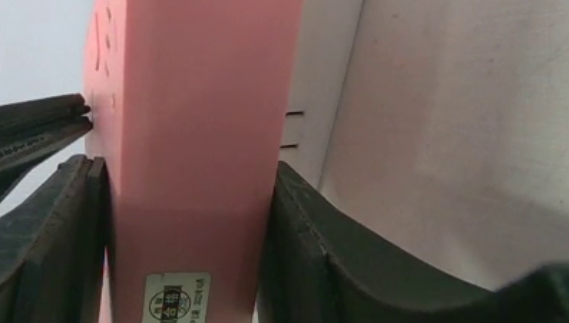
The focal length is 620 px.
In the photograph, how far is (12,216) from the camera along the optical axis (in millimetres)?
98

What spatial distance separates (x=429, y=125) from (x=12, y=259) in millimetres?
104

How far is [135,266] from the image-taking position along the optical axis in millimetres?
125

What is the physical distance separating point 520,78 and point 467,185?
0.029 m

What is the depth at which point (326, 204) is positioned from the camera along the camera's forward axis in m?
0.112

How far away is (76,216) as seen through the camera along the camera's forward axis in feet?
0.337

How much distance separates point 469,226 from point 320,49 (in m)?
0.063

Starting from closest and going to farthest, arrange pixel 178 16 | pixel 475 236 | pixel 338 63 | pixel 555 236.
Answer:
pixel 178 16
pixel 555 236
pixel 475 236
pixel 338 63

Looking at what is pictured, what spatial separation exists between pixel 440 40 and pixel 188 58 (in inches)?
2.62

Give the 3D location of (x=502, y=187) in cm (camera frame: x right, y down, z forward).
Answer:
(4.3, 0.5, 13.3)

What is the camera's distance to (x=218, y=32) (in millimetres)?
104

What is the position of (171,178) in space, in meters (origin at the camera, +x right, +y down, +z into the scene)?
(-0.021, 0.003, 0.115)

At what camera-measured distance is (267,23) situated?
10.5 cm

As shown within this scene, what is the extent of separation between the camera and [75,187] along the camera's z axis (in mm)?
113

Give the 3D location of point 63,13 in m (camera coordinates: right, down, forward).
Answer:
(-0.280, -0.186, 0.747)

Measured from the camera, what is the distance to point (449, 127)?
147mm

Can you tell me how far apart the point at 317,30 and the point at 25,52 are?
0.661 m

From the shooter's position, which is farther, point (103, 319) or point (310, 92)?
point (310, 92)

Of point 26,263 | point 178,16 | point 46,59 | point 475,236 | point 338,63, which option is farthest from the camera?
point 46,59

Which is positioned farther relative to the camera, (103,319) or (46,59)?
(46,59)

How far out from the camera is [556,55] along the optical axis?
0.115 meters

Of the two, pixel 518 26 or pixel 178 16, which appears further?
pixel 518 26

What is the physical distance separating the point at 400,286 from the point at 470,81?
2.89 inches
